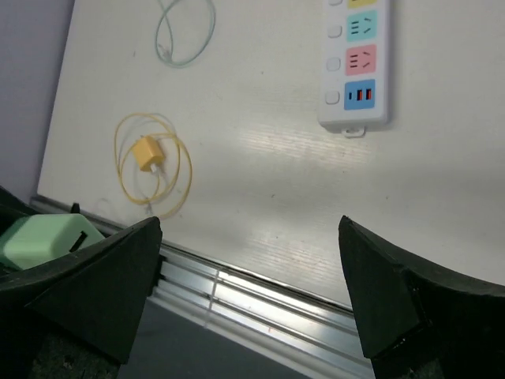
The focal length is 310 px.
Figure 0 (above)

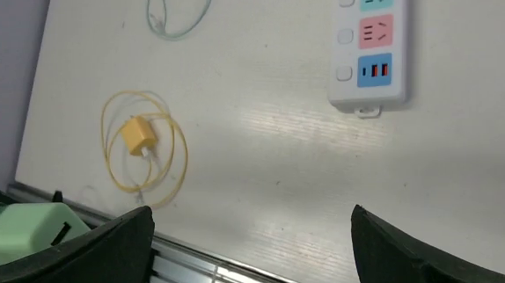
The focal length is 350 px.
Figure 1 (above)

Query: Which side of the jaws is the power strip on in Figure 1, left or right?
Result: right
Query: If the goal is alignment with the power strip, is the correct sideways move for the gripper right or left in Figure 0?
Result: right
